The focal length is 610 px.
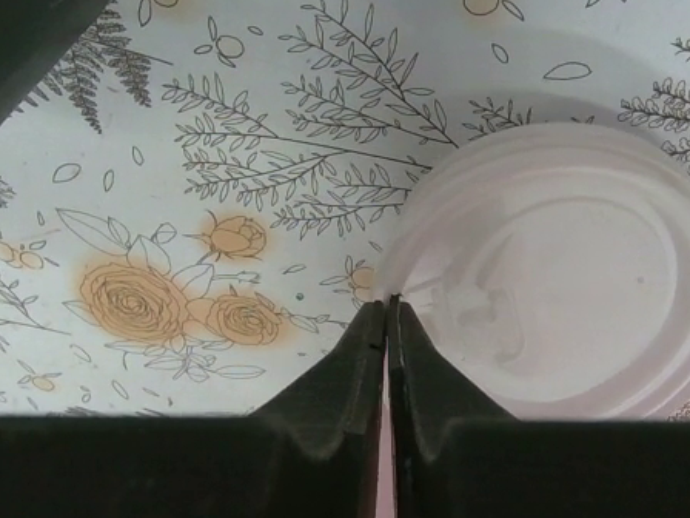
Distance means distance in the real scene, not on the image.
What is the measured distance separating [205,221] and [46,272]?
0.07 meters

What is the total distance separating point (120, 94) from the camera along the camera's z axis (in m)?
0.17

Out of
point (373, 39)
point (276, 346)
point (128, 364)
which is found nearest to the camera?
point (373, 39)

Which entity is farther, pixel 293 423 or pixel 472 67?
pixel 472 67

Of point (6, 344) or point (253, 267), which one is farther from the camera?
point (6, 344)

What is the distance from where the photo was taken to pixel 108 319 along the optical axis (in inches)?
9.36

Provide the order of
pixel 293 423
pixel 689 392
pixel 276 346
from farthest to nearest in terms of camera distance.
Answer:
pixel 276 346 → pixel 689 392 → pixel 293 423

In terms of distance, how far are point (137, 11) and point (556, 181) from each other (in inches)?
4.51

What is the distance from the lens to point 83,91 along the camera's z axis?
17.3 centimetres

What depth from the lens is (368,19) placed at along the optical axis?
0.483 feet

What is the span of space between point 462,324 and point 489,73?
0.07m

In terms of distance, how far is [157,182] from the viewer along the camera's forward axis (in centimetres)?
19.0

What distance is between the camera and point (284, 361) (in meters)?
0.24

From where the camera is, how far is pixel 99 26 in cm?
16.0

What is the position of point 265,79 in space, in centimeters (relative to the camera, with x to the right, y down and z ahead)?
(-2.1, -4.8, 16.2)

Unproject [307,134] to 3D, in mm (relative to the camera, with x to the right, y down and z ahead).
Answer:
(-10, -35, 172)

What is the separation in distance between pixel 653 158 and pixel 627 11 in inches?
1.45

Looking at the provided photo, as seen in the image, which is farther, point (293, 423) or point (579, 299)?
point (579, 299)

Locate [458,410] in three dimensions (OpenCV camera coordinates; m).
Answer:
(0.015, 0.021, 0.082)

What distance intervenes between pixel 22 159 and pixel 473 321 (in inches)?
5.73

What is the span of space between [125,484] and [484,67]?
140 mm

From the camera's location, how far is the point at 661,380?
17.4cm

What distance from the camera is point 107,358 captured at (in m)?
0.25
